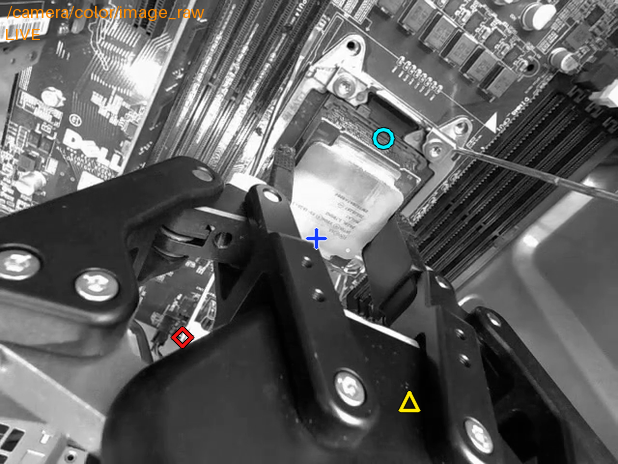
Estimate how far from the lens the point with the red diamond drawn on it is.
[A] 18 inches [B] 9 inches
[B] 9 inches
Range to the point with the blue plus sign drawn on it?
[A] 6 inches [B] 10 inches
[A] 6 inches
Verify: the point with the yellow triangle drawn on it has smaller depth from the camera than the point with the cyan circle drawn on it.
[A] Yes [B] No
[A] Yes
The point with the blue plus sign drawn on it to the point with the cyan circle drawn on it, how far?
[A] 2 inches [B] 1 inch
[A] 2 inches
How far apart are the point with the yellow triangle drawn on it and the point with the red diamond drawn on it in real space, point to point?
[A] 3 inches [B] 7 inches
[B] 7 inches
